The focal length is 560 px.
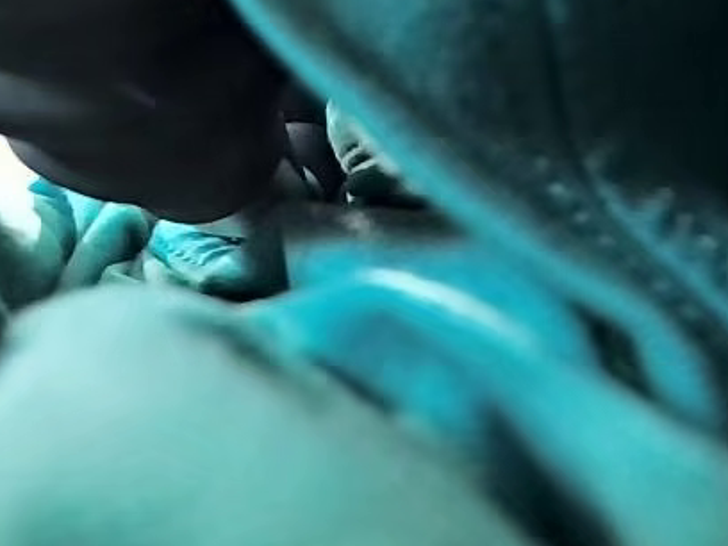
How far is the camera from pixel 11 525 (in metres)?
0.065

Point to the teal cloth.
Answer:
[562,116]

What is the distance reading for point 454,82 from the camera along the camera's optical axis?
47 millimetres

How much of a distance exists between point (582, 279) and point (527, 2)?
0.023 metres

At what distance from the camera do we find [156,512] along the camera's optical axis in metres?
0.049

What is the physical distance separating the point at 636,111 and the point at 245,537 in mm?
47

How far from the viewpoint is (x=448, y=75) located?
0.047 m

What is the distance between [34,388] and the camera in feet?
0.181

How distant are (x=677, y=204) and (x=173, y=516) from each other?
0.049 metres

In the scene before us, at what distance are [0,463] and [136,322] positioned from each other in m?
0.017

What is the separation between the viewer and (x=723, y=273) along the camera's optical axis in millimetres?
46

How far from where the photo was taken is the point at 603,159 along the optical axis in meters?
0.047

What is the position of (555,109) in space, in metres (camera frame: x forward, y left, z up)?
(0.046, -0.016, 0.014)

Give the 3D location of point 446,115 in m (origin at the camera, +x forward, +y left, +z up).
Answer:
(0.048, -0.007, 0.014)

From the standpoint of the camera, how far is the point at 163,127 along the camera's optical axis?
0.205 feet
